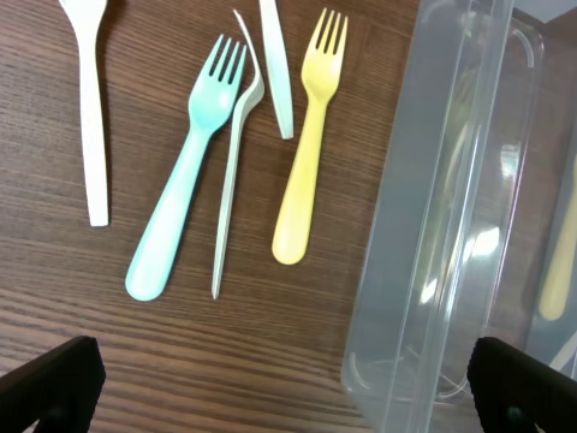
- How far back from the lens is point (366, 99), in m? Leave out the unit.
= 0.263
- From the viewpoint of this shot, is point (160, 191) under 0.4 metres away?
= yes
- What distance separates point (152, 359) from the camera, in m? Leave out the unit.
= 0.228
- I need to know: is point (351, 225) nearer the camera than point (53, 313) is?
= no
